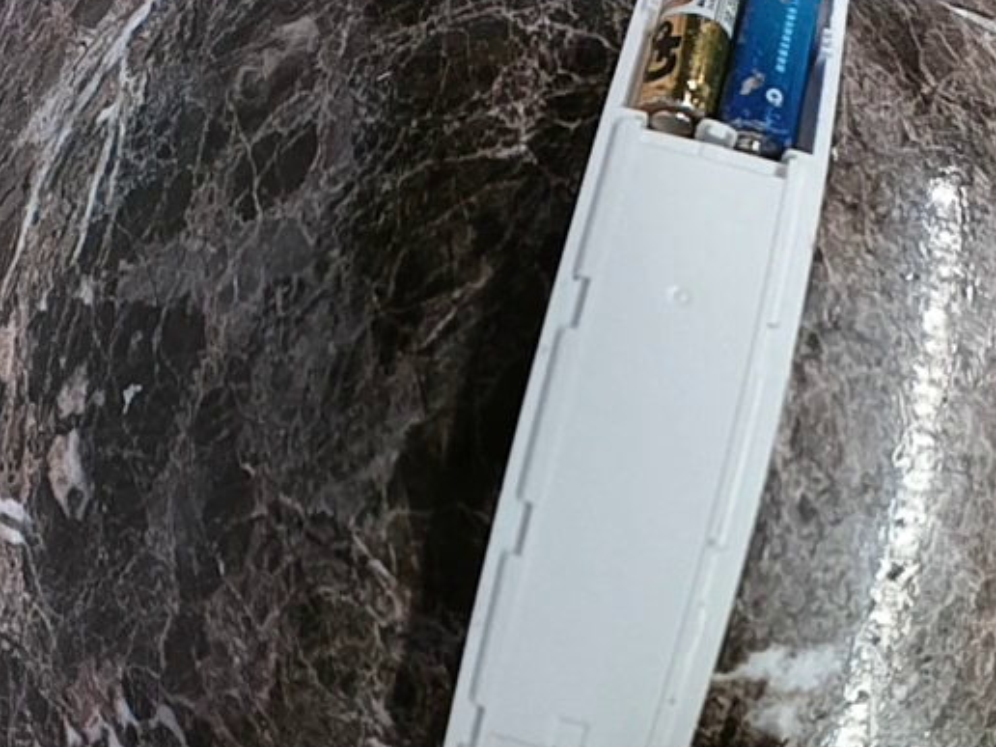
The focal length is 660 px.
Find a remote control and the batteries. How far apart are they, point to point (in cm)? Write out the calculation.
Remote control: pixel (651, 456), depth ~ 7.3 cm
Batteries: pixel (767, 58), depth ~ 7.4 cm
Gap across the image ~ 5.4 cm
Depth gap = 7.4 - 7.3 = 0.1 cm
Distance = sqrt(gap across the image**2 + depth gap**2) = sqrt(5.4**2 + 0.1**2) = 5.4 cm
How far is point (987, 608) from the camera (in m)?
0.094
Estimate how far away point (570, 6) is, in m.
0.098
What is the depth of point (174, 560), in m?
0.098
